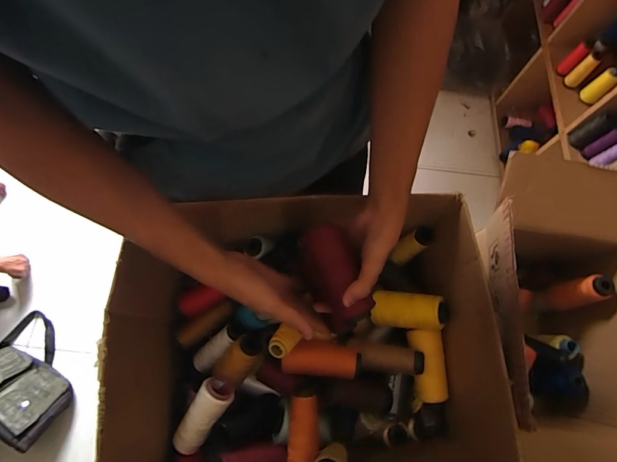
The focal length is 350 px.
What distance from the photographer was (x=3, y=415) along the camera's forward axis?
910 mm

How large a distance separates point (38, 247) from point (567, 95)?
1860mm

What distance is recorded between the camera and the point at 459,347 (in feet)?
1.593

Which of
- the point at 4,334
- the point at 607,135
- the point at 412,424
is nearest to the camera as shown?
the point at 412,424

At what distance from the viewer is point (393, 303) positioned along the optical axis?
1.735ft

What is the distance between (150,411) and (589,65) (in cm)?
137.9

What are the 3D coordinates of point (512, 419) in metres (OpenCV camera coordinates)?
(0.222, 0.206, 0.380)

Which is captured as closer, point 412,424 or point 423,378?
point 423,378

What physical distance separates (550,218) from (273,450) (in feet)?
1.791

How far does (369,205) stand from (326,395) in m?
0.267

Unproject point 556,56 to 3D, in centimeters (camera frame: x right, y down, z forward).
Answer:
(77.7, -54.8, 109.5)

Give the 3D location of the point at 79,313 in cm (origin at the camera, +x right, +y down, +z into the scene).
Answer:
(-79.6, 28.9, 121.5)

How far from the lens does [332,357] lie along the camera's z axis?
1.607 feet

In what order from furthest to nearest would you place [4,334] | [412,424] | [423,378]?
[4,334], [412,424], [423,378]

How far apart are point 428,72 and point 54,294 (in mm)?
1366

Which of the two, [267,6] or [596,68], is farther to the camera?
[596,68]

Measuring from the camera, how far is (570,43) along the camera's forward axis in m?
1.043

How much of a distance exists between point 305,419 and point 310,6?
0.462 meters

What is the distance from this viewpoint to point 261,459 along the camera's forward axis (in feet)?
1.512

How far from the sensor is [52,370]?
1040 mm

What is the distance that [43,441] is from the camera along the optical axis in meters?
0.974

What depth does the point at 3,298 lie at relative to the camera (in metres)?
1.097
